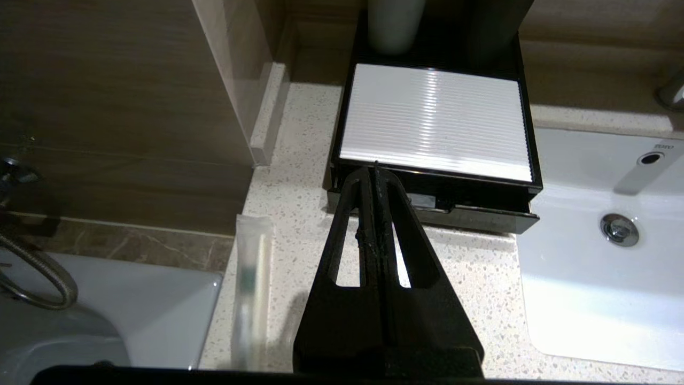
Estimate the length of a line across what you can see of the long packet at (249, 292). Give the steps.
True size: about 3.4 cm
Endpoints: (234, 292), (269, 293)
Size in pixels = sqrt((269 - 234)^2 + (293 - 292)^2) = 35 px
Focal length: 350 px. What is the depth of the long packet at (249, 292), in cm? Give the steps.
Depth = focal length * true size / size in pixels = 350 * 3.4 / 35 = 34.0 cm
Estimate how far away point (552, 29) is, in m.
0.48
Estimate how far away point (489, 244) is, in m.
0.38
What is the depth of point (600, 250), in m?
0.53
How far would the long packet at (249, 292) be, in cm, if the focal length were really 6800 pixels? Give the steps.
Depth = focal length * true size / size in pixels = 6800 * 3.4 / 35 = 660.6 cm
